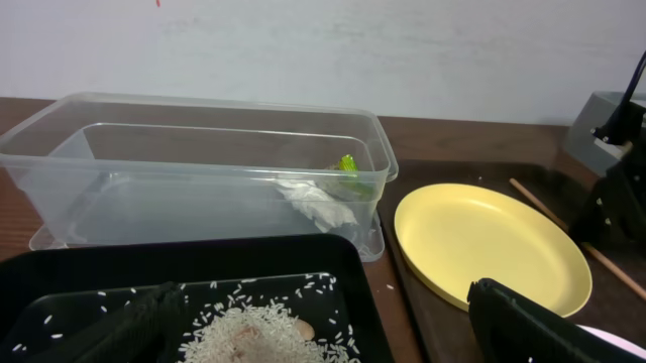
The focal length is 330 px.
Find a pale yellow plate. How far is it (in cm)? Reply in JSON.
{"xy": [474, 236], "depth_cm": 35.1}
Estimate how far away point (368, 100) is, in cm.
58.8
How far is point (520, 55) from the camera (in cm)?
56.5
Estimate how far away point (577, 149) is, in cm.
53.4
